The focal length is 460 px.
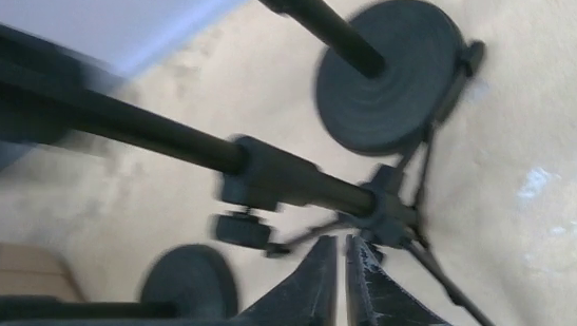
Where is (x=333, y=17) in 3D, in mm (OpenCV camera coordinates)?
(25, -77, 248)

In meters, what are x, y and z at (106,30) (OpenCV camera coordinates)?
(-0.181, -0.132, 0.490)

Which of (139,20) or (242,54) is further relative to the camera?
(139,20)

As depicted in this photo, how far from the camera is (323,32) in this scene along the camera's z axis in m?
0.250

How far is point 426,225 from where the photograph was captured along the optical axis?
26.9 centimetres

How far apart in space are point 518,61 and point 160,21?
0.358m

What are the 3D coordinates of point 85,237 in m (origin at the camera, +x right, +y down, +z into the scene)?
(-0.208, 0.079, 0.497)

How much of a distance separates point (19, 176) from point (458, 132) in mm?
569

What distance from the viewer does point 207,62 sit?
442 millimetres

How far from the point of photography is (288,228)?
33.4cm

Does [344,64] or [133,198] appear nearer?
[344,64]

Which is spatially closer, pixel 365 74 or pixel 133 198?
pixel 365 74

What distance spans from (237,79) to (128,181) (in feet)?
0.526

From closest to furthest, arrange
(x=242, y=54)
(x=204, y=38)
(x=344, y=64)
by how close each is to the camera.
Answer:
(x=344, y=64) < (x=242, y=54) < (x=204, y=38)

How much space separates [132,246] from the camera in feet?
1.458

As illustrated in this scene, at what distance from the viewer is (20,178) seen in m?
0.623

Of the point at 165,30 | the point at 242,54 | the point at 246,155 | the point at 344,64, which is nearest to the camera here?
the point at 246,155

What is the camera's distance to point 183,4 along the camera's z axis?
0.472m

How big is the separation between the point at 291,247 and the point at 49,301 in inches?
6.09

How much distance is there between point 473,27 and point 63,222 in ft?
1.527

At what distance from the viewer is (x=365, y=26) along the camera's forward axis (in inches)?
12.39

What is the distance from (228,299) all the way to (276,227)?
64 mm

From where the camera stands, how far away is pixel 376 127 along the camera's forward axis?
0.293 metres
